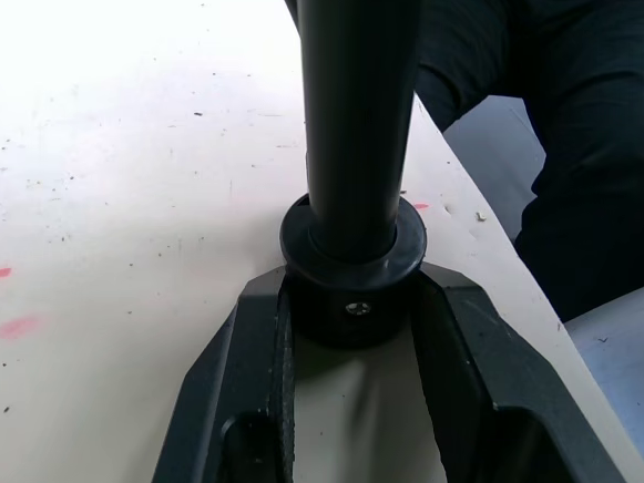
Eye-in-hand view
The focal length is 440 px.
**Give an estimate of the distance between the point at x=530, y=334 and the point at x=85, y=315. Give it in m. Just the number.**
0.098

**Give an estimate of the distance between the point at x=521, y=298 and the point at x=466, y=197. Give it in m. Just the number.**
0.033

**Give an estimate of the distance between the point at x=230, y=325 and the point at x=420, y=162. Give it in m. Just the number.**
0.083

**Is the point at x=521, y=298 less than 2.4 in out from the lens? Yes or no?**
no

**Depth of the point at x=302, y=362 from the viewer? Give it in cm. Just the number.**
9.5

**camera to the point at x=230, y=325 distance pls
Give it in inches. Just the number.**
2.9

